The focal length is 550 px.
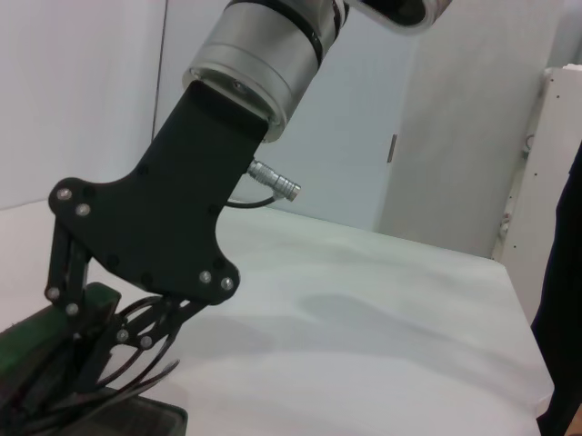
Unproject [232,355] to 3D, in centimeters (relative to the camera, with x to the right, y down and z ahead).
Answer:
(-3.9, 10.0, 41.0)

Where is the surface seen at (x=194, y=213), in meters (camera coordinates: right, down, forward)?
(-0.045, -0.003, 0.271)

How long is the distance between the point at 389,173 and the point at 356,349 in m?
0.450

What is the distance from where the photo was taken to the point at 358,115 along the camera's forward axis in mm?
826

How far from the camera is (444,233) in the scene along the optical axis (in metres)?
1.986

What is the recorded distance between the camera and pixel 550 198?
176.8 centimetres

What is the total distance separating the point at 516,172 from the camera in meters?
1.911

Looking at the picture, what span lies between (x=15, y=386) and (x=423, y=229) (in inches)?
72.71

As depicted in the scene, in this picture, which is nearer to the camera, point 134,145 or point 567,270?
point 134,145

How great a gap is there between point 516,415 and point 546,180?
5.124 feet

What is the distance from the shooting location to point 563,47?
330.6 centimetres

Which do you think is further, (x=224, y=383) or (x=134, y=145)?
(x=134, y=145)

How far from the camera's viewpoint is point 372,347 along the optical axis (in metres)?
0.465

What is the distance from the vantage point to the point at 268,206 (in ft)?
2.897

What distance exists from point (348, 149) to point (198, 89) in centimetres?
58.0

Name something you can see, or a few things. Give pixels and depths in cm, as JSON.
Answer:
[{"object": "grey door", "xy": [455, 137], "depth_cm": 187.7}, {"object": "case", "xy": [36, 325], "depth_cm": 24.5}]

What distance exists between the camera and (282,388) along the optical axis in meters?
0.379

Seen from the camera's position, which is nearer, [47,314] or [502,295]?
[47,314]
